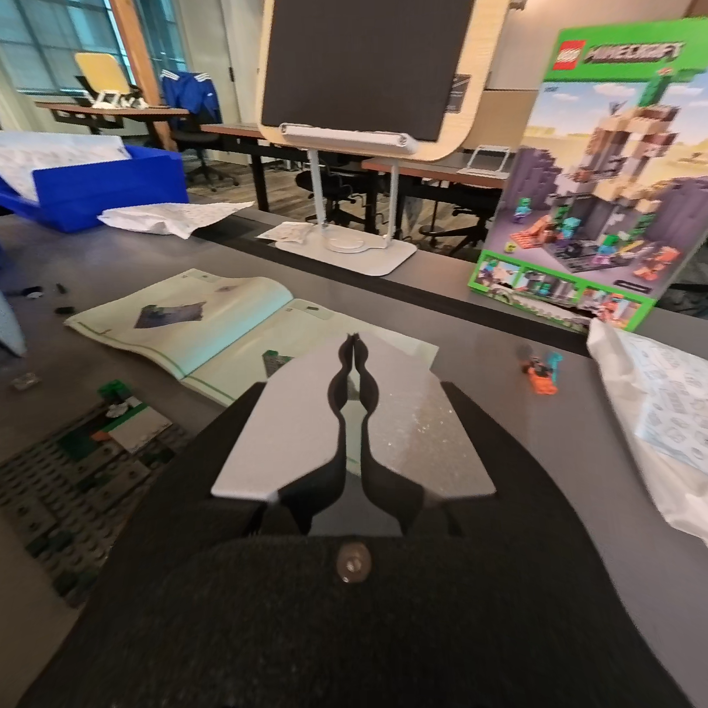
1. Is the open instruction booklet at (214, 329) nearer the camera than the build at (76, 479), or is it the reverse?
I'd say the build.
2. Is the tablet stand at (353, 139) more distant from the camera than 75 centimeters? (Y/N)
N.
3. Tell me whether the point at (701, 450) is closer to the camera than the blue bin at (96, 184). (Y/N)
Y.
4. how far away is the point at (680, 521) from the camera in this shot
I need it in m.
The camera is 0.180 meters from the point at (680, 521).
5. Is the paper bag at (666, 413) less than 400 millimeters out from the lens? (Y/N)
Y.
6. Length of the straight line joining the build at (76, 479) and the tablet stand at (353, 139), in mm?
Approximately 467 millimeters.
